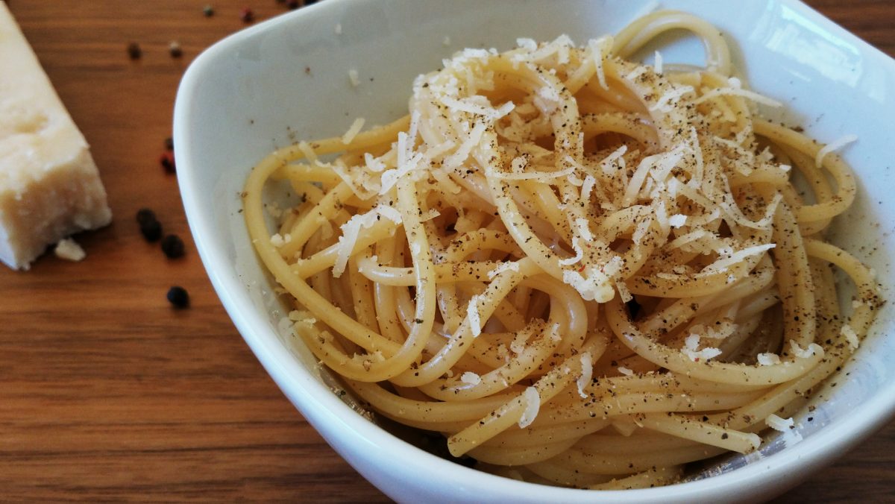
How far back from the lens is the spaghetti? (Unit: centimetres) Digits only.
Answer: 18.1
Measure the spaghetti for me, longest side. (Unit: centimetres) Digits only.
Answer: 11.5
